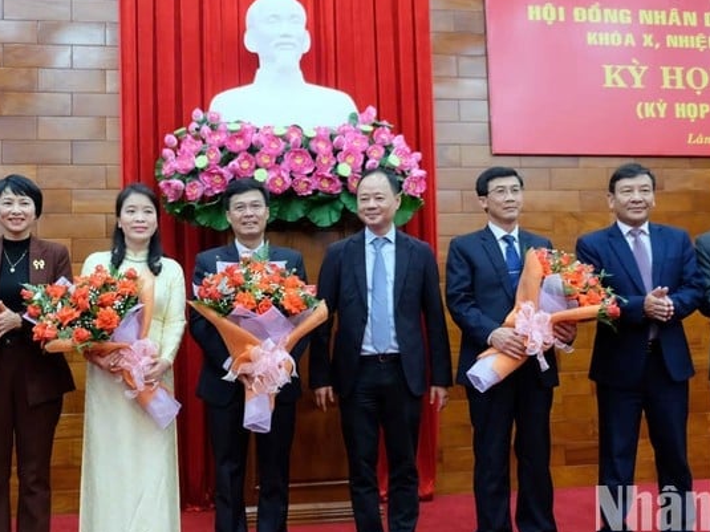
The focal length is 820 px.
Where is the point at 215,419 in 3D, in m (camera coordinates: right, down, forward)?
(-0.48, 0.53, 2.80)

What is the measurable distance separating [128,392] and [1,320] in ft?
1.52

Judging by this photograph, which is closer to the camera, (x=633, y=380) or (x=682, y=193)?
(x=633, y=380)

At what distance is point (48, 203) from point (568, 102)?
110 inches

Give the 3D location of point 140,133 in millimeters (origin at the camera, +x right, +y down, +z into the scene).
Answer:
(-1072, -662, 4038)

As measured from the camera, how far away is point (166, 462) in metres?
2.68

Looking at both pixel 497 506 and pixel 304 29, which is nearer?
pixel 497 506

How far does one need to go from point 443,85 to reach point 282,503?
2.52 metres

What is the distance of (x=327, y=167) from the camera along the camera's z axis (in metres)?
3.34

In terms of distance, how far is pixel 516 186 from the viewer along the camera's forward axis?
2986mm

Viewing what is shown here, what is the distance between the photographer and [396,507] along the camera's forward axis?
2941 millimetres

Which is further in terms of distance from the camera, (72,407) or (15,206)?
(72,407)

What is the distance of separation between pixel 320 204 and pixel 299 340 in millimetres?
853

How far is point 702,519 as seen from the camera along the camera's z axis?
338cm

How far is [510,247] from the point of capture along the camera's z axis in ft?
9.89

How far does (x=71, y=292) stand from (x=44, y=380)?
0.44 meters

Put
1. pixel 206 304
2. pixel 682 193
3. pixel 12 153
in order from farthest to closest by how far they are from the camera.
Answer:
pixel 682 193 > pixel 12 153 > pixel 206 304

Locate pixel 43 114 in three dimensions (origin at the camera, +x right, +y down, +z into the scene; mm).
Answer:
(-1547, -751, 3983)

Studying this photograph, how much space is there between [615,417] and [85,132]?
276cm

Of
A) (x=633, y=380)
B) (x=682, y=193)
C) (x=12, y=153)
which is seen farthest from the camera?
(x=682, y=193)

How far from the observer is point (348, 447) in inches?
116

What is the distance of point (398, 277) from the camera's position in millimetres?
2939

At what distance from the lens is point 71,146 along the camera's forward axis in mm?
4013
